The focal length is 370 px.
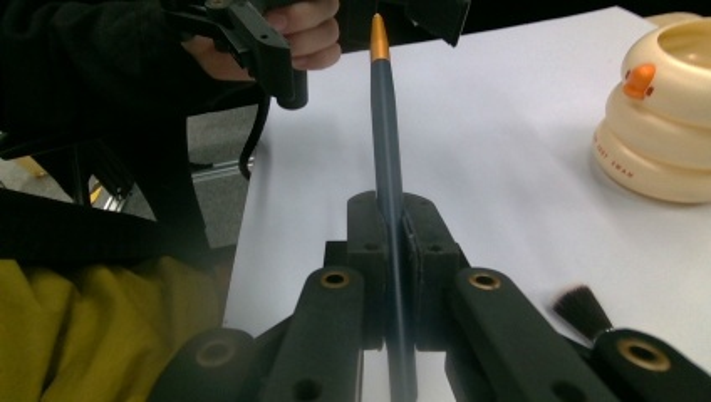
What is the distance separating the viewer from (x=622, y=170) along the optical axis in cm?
26.9

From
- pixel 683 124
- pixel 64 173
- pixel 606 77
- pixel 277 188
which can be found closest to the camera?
pixel 683 124

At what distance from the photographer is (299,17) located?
236mm

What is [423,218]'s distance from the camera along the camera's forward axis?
94 mm

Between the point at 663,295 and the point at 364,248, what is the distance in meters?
0.24

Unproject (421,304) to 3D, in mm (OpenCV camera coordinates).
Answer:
(15, 23, 80)

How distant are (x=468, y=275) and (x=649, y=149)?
0.25m

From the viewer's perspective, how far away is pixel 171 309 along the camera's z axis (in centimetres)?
34.9

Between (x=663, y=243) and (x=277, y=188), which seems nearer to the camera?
(x=663, y=243)

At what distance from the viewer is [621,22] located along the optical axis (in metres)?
0.47

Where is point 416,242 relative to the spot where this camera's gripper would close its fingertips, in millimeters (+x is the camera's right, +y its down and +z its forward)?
(5, 3, -29)

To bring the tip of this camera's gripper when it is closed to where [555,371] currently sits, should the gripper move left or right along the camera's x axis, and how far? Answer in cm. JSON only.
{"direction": "right", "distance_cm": 1.9}

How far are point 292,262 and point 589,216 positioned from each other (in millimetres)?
225

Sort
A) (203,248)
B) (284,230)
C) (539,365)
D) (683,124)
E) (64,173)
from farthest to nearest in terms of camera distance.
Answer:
(64,173), (203,248), (284,230), (683,124), (539,365)

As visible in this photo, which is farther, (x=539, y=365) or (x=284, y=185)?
(x=284, y=185)

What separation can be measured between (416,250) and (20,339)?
12.95 inches

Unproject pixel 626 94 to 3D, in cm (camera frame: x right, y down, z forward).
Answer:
(18.3, -7.2, 24.4)

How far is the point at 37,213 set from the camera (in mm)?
311

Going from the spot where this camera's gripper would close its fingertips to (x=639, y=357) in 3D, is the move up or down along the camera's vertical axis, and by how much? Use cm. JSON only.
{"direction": "down", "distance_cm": 1.7}

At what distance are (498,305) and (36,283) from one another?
0.39 metres

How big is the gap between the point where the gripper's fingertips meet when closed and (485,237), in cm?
18.3

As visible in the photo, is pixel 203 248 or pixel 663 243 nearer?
pixel 663 243

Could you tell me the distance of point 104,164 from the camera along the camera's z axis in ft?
5.09

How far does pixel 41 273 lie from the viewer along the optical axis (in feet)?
1.05

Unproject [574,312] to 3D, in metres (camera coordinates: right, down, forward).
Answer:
(0.127, 0.065, 0.210)

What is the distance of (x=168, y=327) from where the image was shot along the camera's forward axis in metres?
0.34

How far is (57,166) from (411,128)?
149.8 centimetres
